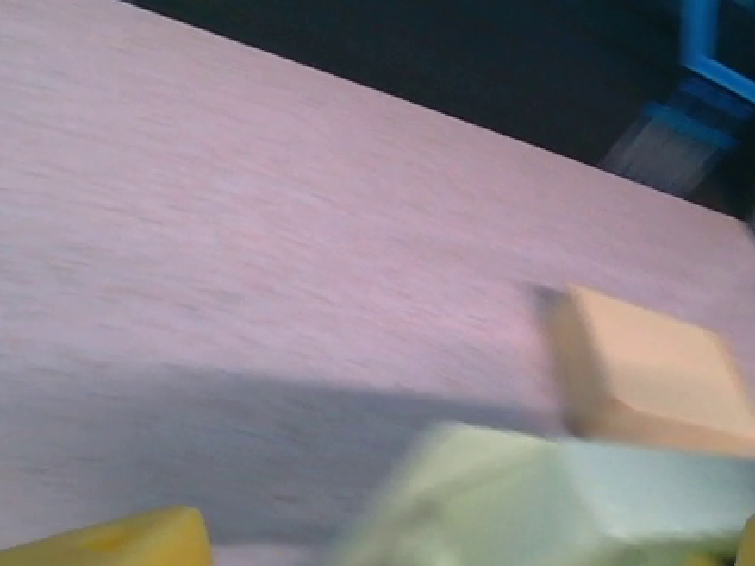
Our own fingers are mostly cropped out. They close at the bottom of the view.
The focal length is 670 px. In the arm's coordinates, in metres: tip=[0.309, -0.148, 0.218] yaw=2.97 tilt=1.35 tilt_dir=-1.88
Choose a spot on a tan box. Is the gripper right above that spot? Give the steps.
Tan box: at (648, 378)
Going straight down, the gripper lands: below the image
Gap right in the image ≈ 0.231 m
Gap up in the image ≈ 0.257 m
Image right, in the arm's axes = (cos(yaw), sin(yaw)) = (cos(2.97), sin(2.97)) = (-0.985, 0.171)
Image up, in the arm's axes = (-sin(yaw), cos(yaw)) = (-0.171, -0.985)
Move = gap right × image right + gap up × image up = 0.231 × (-0.985, 0.171) + 0.257 × (-0.171, -0.985) = (-0.271, -0.214) m
New position = tip + move = (0.309, -0.148) + (-0.271, -0.214) = (0.038, -0.362) m
Distance to move = √((-0.271)² + (-0.214)²) = 0.345 m
Lined up (within 0.02 m)? 0.345 ≥ 0.02, so no
